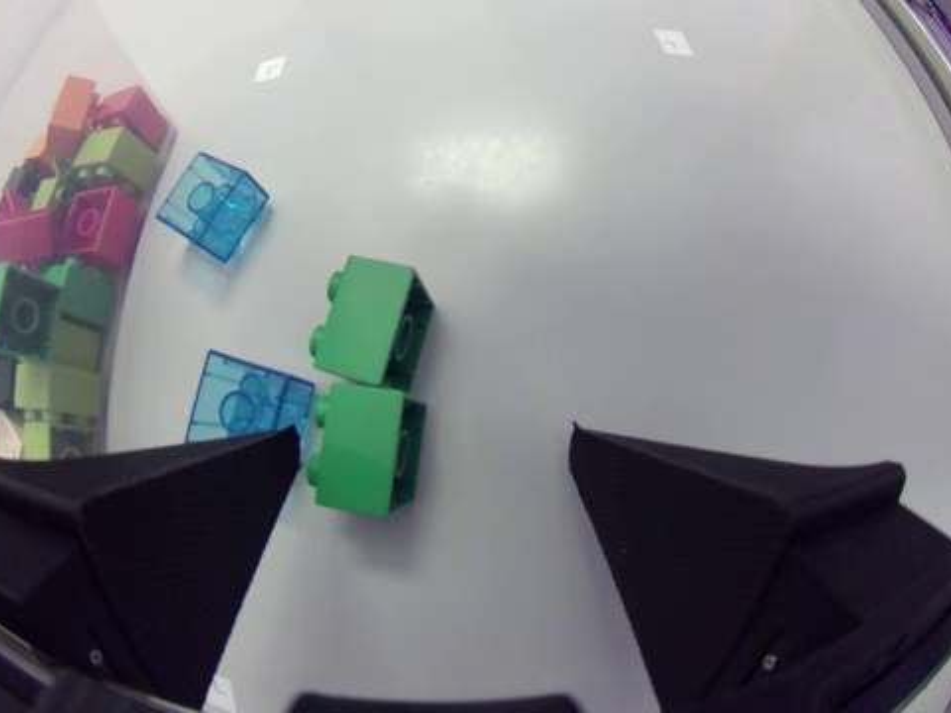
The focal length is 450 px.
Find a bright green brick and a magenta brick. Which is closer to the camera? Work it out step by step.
Bright green brick: pixel (369, 337), depth ≈ 11.1 cm
Magenta brick: pixel (102, 224), depth ≈ 14.7 cm
Comparison: 11.1 < 14.7
Answer: bright green brick
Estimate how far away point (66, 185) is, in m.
0.122
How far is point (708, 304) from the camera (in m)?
0.128
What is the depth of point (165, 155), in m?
0.182
